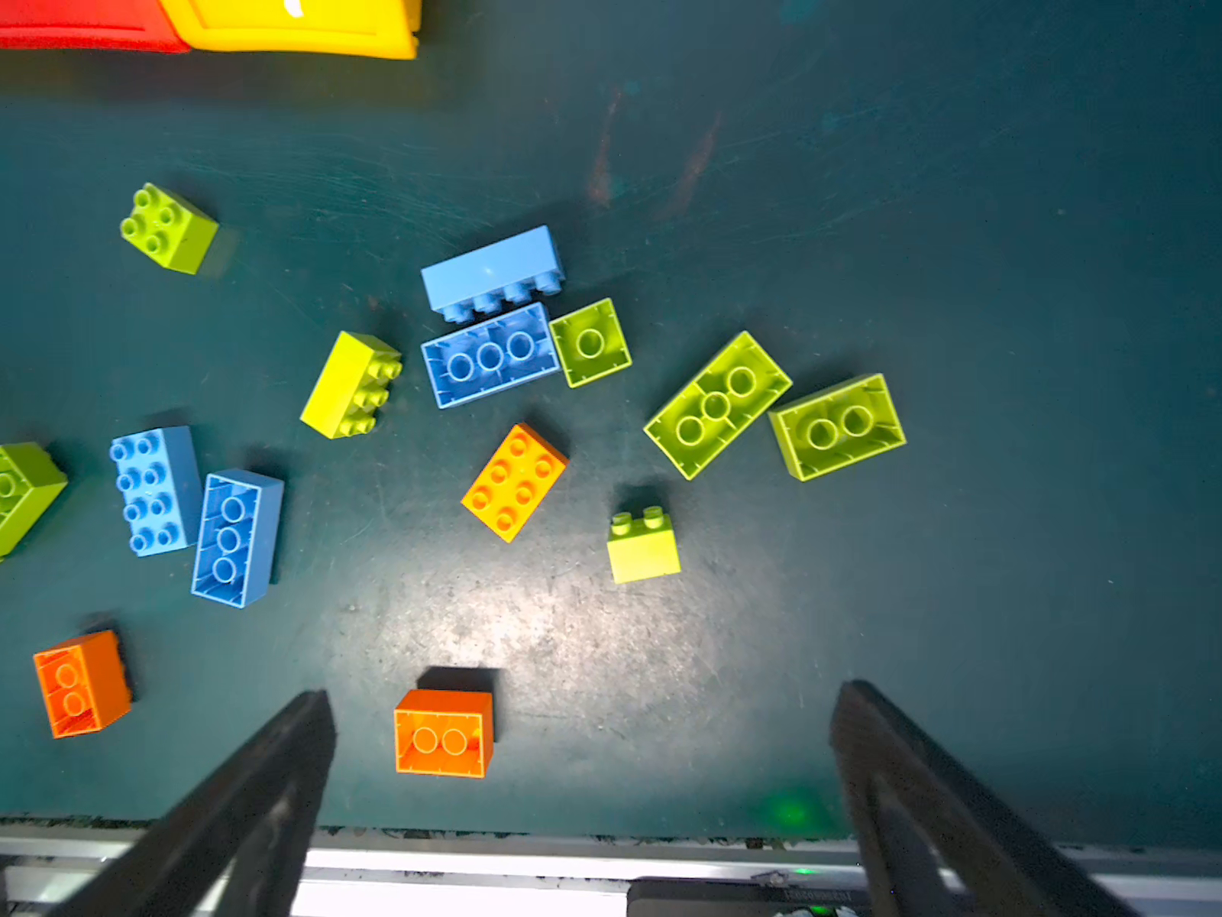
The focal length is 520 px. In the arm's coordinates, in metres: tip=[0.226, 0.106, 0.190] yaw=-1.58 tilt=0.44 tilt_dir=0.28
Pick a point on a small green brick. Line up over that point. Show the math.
Small green brick: pixel (593, 351)
Going straight down, the gripper lands at: (603, 511)
Gap right in the picture ≈ -0.004 m
Gap up in the picture ≈ 0.078 m
Picture right, in the arm's axes = (cos(yaw), sin(yaw)) = (cos(-1.58), sin(-1.58)) = (-0.009, -1.000)
Picture up, in the arm's axes = (-sin(yaw), cos(yaw)) = (1.000, -0.009)
Move = gap right · picture right + gap up · picture up = -0.004 · (-0.009, -1.000) + 0.078 · (1.000, -0.009) = (0.078, 0.003) m
Goal = tip + move = (0.226, 0.106) + (0.078, 0.003) = (0.304, 0.109) m
Distance to move = √(0.078² + 0.003²) = 0.078 m
Lined up before moving (within 0.02 m)? 0.078 ≥ 0.02, so no
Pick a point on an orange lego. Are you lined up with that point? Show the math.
Orange lego: pixel (517, 479)
Going straight down, the gripper lands at: (603, 511)
Gap right in the picture ≈ -0.042 m
Gap up in the picture ≈ 0.019 m
Picture right, in the arm's axes = (cos(yaw), sin(yaw)) = (cos(-1.58), sin(-1.58)) = (-0.009, -1.000)
Picture up, in the arm's axes = (-sin(yaw), cos(yaw)) = (1.000, -0.009)
Move = gap right · picture right + gap up · picture up = -0.042 · (-0.009, -1.000) + 0.019 · (1.000, -0.009) = (0.019, 0.042) m
Goal = tip + move = (0.226, 0.106) + (0.019, 0.042) = (0.245, 0.148) m
Distance to move = √(0.019² + 0.042²) = 0.046 m
Lined up (within 0.02 m)? 0.046 ≥ 0.02, so no
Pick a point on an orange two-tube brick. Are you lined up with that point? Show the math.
Orange two-tube brick: pixel (79, 670)
Going straight down, the gripper lands at: (603, 511)
Gap right in the picture ≈ -0.303 m
Gap up in the picture ≈ -0.090 m
Picture right, in the arm's axes = (cos(yaw), sin(yaw)) = (cos(-1.58), sin(-1.58)) = (-0.009, -1.000)
Picture up, in the arm's axes = (-sin(yaw), cos(yaw)) = (1.000, -0.009)
Move = gap right · picture right + gap up · picture up = -0.303 · (-0.009, -1.000) + (-0.090) · (1.000, -0.009) = (-0.087, 0.304) m
Goal = tip + move = (0.226, 0.106) + (-0.087, 0.304) = (0.139, 0.410) m
Distance to move = √((-0.087)² + 0.304²) = 0.316 m
Lined up (within 0.02 m)? 0.316 ≥ 0.02, so no
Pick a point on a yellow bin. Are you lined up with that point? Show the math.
Yellow bin: pixel (221, 33)
Going straight down, the gripper lands at: (603, 511)
Gap right in the picture ≈ -0.182 m
Gap up in the picture ≈ 0.222 m
Picture right, in the arm's axes = (cos(yaw), sin(yaw)) = (cos(-1.58), sin(-1.58)) = (-0.009, -1.000)
Picture up, in the arm's axes = (-sin(yaw), cos(yaw)) = (1.000, -0.009)
Move = gap right · picture right + gap up · picture up = -0.182 · (-0.009, -1.000) + 0.222 · (1.000, -0.009) = (0.224, 0.180) m
Goal = tip + move = (0.226, 0.106) + (0.224, 0.180) = (0.450, 0.286) m
Distance to move = √(0.224² + 0.180²) = 0.287 m
Lined up (within 0.02 m)? 0.287 ≥ 0.02, so no
